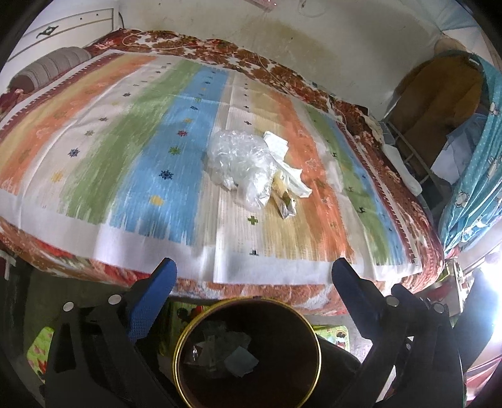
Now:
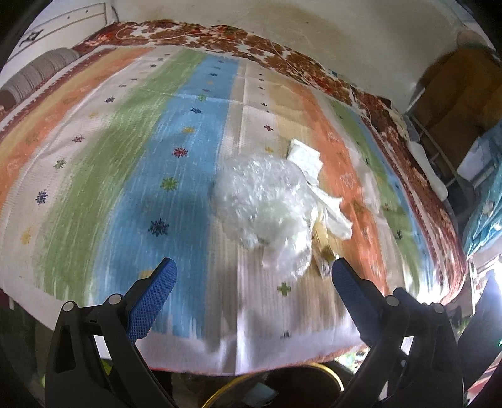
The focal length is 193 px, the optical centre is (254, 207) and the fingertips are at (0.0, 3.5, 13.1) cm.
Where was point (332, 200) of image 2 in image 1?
[293, 170]
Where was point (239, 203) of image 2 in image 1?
[221, 155]
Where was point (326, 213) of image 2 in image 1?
[288, 178]
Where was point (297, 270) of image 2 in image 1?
[258, 199]
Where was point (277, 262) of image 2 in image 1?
[246, 197]
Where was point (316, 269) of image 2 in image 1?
[278, 210]
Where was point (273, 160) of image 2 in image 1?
[245, 134]
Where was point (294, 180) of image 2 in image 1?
[259, 146]
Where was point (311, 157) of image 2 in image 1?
[279, 143]
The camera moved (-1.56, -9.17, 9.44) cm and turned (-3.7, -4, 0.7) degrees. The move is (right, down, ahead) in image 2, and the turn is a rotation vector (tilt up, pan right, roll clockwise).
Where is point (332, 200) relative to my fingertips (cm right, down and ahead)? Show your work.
Match in image 1: (293, 170)
Lens distortion: small
Corrected for the turn = (293, 170) rotated by (3.7, 4, -0.7) degrees = (307, 156)
Shift in y = 156 - 200 = -44 px
Pixels from centre = 156 - 207 = -51 px
Depth = (focal length * move down - pixels from centre * move ahead) / shift = (193 * (-9.17) - (-51) * 9.44) / (-44) = (-1769.81 - (-481.44)) / (-44) = -1288.37 / (-44) = 29.3 cm
Right of the camera: about 12.5 cm
Down from the camera: about -1.1 cm
From the fingertips = (right, down, depth) - fingertips = (12.5, -1.1, 29.3) - (0.0, 3.5, 13.1) = (12.5, -4.6, 16.2) cm
If I closed now, would that point be between the fingertips? no
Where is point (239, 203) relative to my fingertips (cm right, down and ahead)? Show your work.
Match in image 1: (221, 155)
Lens distortion: small
Corrected for the turn = (221, 155) rotated by (3.7, 4, -0.7) degrees = (234, 142)
Shift in y = 142 - 203 = -61 px
Pixels from centre = 142 - 207 = -65 px
Depth = (focal length * move down - pixels from centre * move ahead) / shift = (193 * (-9.17) - (-65) * 9.44) / (-61) = (-1769.81 - (-613.6)) / (-61) = -1156.21 / (-61) = 19.0 cm
Right of the camera = (x - centre x) * depth / focal length = (239 - 254) * 19.0 / 193 = -1.5 cm
Down from the camera = (y - centre y) * depth / focal length = (203 - 207) * 19.0 / 193 = -0.4 cm
From the fingertips = (right, down, depth) - fingertips = (-1.5, -0.4, 19.0) - (0.0, 3.5, 13.1) = (-1.5, -3.9, 5.9) cm
If I closed now, would that point be between the fingertips? no
